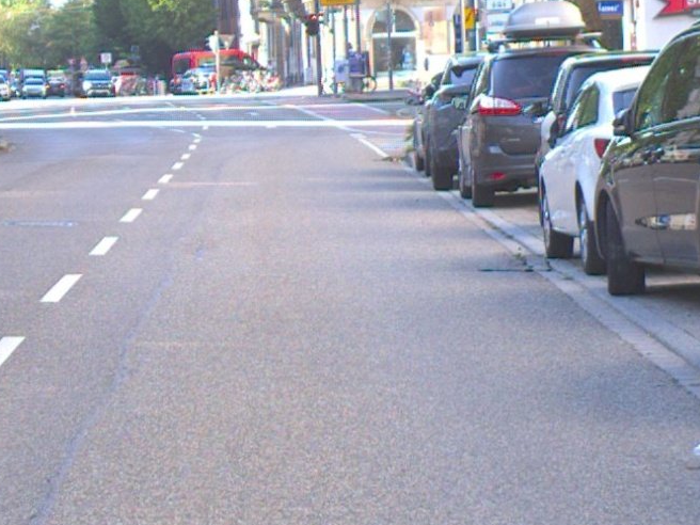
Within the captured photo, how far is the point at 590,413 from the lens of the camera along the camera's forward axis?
1554 cm

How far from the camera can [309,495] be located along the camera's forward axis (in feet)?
41.4

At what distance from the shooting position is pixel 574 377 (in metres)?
17.3

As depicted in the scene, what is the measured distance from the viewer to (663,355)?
725 inches

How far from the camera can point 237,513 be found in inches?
478

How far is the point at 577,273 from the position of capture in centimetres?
2559

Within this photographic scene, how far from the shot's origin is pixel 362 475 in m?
13.2
